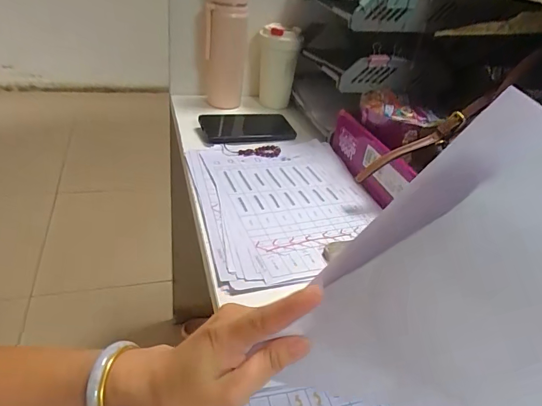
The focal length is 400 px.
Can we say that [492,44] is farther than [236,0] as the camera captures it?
No

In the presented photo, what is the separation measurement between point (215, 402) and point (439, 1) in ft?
2.12

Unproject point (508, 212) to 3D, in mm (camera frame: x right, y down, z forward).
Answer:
(88, 4, 149)

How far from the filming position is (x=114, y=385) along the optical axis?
0.906 feet

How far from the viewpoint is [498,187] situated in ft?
0.47

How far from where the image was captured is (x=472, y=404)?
226 millimetres

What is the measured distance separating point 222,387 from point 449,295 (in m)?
0.14

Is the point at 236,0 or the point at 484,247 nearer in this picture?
the point at 484,247

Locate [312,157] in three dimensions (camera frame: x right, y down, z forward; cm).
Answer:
(6.9, -7.7, 67.0)

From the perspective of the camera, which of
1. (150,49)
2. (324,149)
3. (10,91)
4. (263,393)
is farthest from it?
(10,91)

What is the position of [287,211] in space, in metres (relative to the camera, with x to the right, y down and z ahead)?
(0.021, 0.011, 0.530)

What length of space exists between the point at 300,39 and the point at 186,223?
520 mm

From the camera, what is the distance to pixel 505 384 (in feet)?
0.69

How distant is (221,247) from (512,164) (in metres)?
0.36

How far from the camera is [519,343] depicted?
0.19 m

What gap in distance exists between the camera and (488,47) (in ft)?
2.03

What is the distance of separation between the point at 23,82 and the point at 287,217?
91.83 inches

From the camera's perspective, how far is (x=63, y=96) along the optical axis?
2.28m

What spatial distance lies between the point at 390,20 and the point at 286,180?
0.960 ft

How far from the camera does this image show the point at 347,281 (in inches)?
8.34

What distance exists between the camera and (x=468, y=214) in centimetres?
15.3

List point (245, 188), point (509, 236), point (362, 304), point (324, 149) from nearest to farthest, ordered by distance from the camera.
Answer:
point (509, 236) → point (362, 304) → point (245, 188) → point (324, 149)

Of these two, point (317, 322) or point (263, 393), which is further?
point (263, 393)
